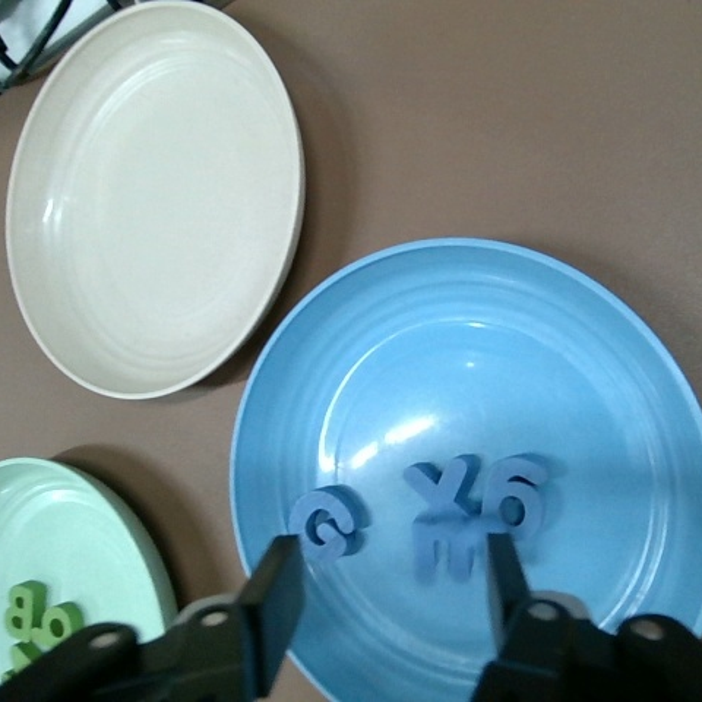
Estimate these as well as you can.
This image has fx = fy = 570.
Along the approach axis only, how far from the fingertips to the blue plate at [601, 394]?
53 millimeters
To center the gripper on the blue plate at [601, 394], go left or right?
right
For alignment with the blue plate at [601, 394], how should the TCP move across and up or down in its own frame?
right by 76 millimeters / up by 38 millimeters
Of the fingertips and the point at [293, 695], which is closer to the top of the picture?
the fingertips
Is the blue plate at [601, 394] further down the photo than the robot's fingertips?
no
